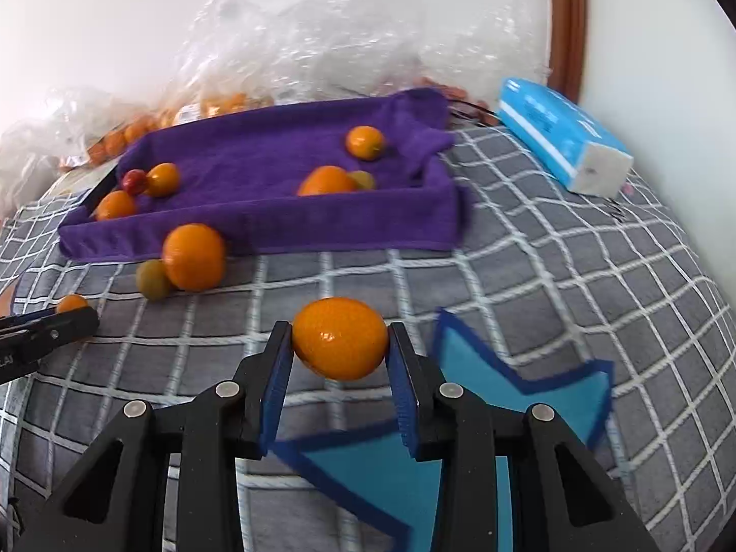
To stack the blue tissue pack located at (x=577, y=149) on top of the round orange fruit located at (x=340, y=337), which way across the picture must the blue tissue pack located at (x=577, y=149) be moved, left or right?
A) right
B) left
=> B
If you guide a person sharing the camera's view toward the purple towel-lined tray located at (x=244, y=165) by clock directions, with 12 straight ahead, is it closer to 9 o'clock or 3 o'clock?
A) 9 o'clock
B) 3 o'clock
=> A
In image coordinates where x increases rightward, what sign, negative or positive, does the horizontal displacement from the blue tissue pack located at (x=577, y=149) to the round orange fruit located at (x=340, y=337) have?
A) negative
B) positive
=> A
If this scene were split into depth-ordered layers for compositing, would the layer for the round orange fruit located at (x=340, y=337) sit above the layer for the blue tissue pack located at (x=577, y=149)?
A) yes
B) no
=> A
